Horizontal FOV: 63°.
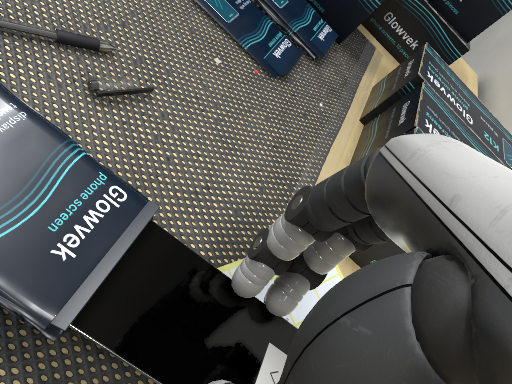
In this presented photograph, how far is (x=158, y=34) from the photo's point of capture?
1.303 feet

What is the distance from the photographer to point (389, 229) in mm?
145

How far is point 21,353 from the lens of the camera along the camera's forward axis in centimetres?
21.8

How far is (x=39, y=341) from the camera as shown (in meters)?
0.227

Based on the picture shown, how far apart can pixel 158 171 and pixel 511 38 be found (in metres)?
1.064

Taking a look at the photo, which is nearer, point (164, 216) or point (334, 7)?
point (164, 216)

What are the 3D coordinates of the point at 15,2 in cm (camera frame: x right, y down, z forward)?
(-18.2, -14.3, 31.8)

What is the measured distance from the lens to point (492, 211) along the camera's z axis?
97mm

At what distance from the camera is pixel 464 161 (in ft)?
0.403

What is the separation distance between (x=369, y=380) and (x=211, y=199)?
0.829ft

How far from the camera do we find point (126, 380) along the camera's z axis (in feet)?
0.793

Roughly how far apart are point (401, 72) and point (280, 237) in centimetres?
41.6

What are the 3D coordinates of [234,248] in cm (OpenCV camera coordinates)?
(-1.7, 4.5, 33.2)

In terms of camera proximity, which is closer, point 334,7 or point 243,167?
point 243,167

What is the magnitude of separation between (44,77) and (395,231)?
0.901 feet

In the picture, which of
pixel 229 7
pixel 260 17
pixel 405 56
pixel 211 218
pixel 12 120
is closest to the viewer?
pixel 12 120

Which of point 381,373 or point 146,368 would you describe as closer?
point 381,373

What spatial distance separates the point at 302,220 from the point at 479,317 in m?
0.132

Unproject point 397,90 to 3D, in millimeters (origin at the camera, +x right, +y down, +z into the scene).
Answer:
(171, -123, 509)

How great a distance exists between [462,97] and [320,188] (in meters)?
0.426

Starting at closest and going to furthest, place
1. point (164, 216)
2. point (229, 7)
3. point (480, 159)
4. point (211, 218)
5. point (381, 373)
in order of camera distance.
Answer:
point (381, 373)
point (480, 159)
point (164, 216)
point (211, 218)
point (229, 7)

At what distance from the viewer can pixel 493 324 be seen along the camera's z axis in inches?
3.17

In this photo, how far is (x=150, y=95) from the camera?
355 mm
